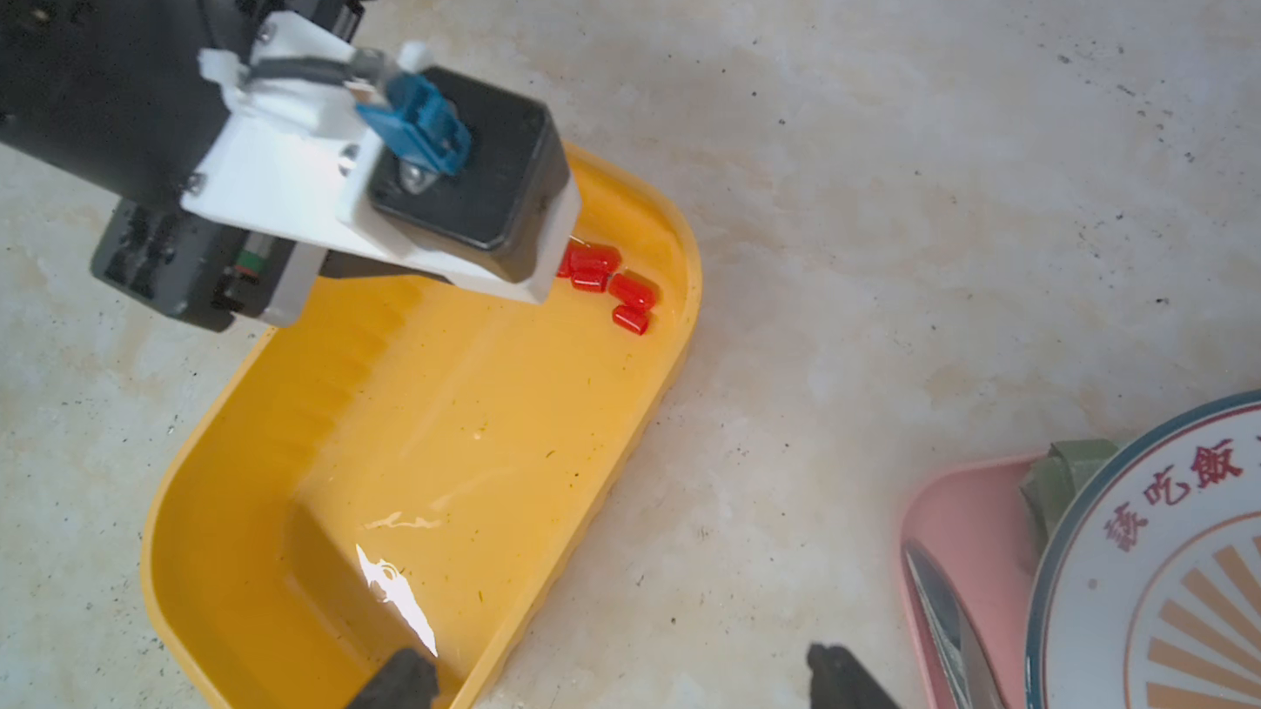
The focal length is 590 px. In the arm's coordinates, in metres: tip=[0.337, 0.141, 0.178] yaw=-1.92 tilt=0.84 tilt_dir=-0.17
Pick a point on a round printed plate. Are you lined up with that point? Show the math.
Round printed plate: at (1252, 606)
Going straight down, the gripper lands at: (704, 596)
Gap right in the image: about 0.188 m
Gap up in the image: about 0.000 m
Image right, in the arm's axes = (cos(yaw), sin(yaw)) = (cos(-1.92), sin(-1.92)) = (-0.342, -0.940)
Image up, in the arm's axes = (-sin(yaw), cos(yaw)) = (0.940, -0.342)
Move = gap right * image right + gap up * image up = 0.188 * (-0.342, -0.940) + 0.000 * (0.940, -0.342) = (-0.064, -0.177) m
Goal = tip + move = (0.337, 0.141) + (-0.064, -0.177) = (0.273, -0.036) m
Distance to move = sqrt((-0.064)^2 + (-0.177)^2) = 0.188 m
Lined up (within 0.02 m)? 0.188 >= 0.02, so no
